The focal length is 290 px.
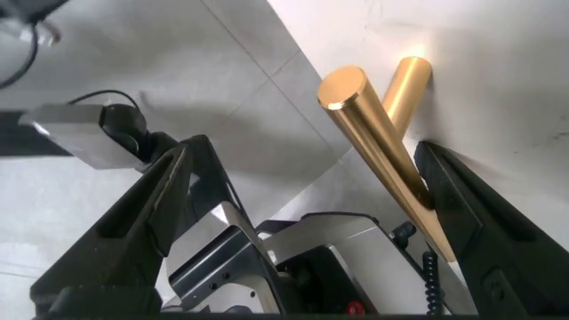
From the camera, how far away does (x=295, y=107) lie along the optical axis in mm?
776

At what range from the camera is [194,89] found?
0.636m

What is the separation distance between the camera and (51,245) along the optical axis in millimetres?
698

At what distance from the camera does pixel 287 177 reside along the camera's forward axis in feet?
3.125

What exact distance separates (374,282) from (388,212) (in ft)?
1.022

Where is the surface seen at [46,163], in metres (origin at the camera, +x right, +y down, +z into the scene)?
(-0.484, 0.005, 0.581)

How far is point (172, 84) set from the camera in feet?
2.002

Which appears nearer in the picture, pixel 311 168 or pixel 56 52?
pixel 56 52

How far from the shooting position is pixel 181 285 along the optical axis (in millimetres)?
440

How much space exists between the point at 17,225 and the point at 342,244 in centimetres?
71.2

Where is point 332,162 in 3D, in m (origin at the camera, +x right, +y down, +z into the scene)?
(0.159, 0.006, 0.970)

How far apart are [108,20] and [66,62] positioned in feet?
0.357

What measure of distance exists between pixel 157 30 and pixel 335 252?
1.806 ft

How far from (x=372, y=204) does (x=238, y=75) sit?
0.512 m

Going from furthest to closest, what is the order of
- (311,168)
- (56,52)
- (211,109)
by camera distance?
(311,168) → (211,109) → (56,52)

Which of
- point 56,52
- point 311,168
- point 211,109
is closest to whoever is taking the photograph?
point 56,52

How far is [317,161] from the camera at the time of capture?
0.946 meters

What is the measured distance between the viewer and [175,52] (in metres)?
0.576

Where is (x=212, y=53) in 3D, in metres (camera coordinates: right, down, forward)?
(-0.152, -0.225, 0.606)

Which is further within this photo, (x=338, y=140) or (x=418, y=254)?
(x=338, y=140)

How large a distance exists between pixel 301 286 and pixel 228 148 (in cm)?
39.3

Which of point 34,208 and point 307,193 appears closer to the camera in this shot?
point 34,208

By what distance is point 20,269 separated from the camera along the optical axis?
70.7 centimetres
